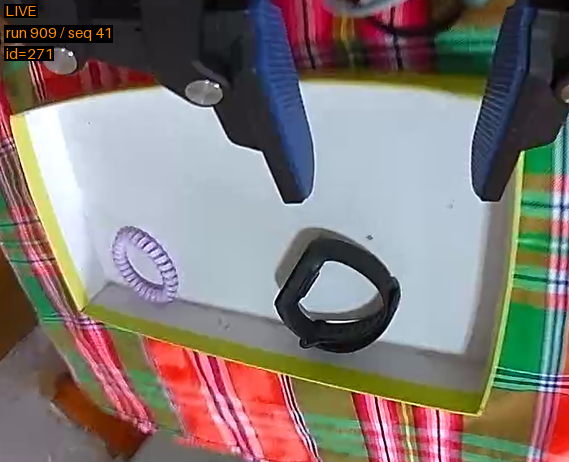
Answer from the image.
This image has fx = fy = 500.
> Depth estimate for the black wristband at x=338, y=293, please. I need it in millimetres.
Estimated at 254 millimeters.
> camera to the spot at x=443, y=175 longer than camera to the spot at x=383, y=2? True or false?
True
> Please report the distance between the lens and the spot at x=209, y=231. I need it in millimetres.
Depth: 278 millimeters.
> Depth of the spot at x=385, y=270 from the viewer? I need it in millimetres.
Depth: 228 millimeters.
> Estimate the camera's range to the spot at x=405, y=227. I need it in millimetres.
Depth: 216 millimeters.
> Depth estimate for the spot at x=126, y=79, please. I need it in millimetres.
Looks like 257 millimeters.
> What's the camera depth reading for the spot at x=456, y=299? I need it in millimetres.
Roughly 220 millimeters.
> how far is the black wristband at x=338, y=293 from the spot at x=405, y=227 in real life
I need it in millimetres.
roughly 57 millimeters
